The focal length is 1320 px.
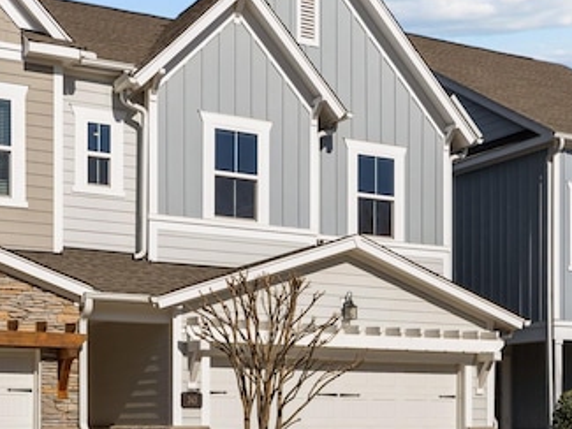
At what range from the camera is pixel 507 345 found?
26.5 metres

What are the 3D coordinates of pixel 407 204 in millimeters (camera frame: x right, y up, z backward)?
(2106, 169, -22899)

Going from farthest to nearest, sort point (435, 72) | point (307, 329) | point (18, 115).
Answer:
point (435, 72), point (18, 115), point (307, 329)

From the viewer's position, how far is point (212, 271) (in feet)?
63.6

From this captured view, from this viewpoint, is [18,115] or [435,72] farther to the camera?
[435,72]

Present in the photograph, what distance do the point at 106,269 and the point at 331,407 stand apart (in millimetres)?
3975

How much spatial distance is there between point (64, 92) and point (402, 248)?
21.3ft

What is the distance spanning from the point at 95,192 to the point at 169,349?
2857mm

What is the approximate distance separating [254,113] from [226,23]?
1.50 meters

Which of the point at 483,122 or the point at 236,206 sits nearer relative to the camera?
the point at 236,206

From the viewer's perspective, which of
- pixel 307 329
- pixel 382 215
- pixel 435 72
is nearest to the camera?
pixel 307 329

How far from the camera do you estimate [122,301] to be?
58.2ft

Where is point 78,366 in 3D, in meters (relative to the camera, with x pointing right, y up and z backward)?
(-2.78, -2.04, -17.71)

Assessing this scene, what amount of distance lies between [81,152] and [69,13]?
359 centimetres

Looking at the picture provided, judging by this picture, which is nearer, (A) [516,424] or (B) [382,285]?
(B) [382,285]

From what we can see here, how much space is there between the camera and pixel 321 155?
72.4 feet

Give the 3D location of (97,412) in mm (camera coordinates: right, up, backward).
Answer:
(-2910, -3058, -20449)

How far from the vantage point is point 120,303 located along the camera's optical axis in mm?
17849

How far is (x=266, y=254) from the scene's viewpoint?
20892 mm

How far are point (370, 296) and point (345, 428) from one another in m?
2.02

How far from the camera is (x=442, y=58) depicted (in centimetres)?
2807

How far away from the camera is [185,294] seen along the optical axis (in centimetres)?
1798

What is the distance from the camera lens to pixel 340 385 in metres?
19.9
